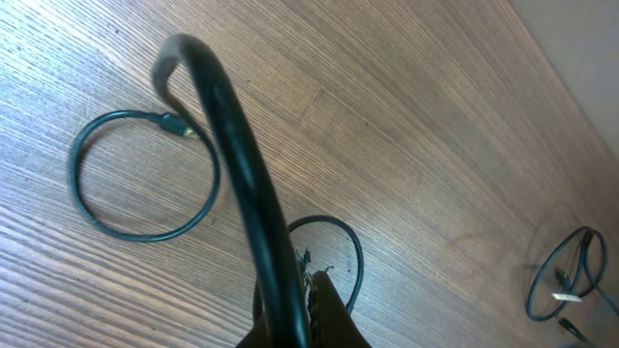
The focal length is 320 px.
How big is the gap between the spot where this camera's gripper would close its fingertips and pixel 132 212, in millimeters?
210

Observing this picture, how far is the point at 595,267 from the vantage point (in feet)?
1.92

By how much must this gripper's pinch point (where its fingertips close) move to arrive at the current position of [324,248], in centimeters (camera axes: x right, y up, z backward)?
(1.6, -4.4, -23.4)

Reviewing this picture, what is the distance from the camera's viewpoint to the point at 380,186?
0.36 metres

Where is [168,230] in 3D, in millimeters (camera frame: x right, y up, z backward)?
(-119, -47, -263)

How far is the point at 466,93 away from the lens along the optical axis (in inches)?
16.01

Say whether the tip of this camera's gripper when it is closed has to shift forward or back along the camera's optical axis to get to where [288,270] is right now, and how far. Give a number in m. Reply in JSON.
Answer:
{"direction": "back", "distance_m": 0.038}

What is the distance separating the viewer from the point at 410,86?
1.198 ft

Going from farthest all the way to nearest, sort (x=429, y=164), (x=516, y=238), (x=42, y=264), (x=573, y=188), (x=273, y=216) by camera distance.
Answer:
(x=573, y=188) > (x=516, y=238) > (x=429, y=164) > (x=42, y=264) > (x=273, y=216)

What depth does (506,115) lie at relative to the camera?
1.459 feet

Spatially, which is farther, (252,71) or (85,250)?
(252,71)

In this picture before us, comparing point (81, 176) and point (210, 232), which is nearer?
point (81, 176)

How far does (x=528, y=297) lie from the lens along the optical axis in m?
0.50

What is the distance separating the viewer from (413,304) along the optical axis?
39.1cm

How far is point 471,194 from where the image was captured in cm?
42.3

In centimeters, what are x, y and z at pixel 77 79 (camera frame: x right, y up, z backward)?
(-17.2, 7.0, -22.9)

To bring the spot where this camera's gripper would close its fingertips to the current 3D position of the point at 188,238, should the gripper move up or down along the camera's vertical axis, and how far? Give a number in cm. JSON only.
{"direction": "down", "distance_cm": 2.1}

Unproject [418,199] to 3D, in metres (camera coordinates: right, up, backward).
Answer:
(0.132, -0.030, -0.382)

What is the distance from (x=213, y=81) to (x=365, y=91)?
0.30m

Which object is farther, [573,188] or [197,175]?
[573,188]

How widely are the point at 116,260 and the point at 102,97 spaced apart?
0.13 meters

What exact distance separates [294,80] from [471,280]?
0.36 meters

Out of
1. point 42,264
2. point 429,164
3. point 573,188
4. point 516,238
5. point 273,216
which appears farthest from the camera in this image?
point 573,188

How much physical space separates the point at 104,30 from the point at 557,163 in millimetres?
632

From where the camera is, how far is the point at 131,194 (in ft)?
0.82

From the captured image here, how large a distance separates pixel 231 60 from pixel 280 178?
115 mm

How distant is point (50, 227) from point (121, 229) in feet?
0.15
